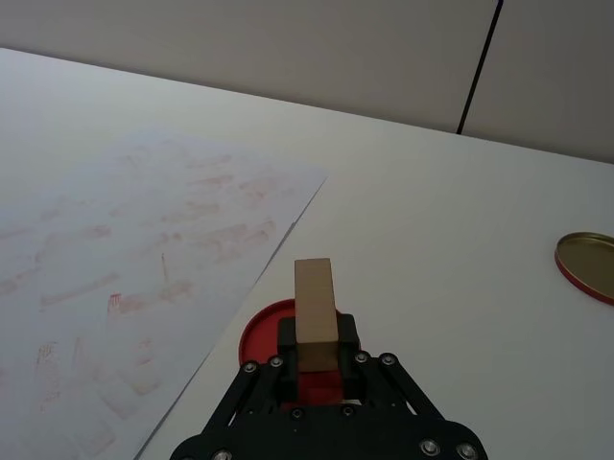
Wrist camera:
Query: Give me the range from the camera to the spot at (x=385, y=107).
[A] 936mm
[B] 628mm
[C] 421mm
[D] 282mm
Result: [C] 421mm
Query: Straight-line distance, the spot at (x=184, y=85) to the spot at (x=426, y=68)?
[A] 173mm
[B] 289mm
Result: [B] 289mm
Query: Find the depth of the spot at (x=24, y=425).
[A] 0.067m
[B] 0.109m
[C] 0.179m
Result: [C] 0.179m
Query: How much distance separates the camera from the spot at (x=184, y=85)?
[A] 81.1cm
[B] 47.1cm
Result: [B] 47.1cm
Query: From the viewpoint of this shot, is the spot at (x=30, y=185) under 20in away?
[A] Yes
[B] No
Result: [A] Yes
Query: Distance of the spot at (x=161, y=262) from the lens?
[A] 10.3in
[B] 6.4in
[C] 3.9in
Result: [A] 10.3in
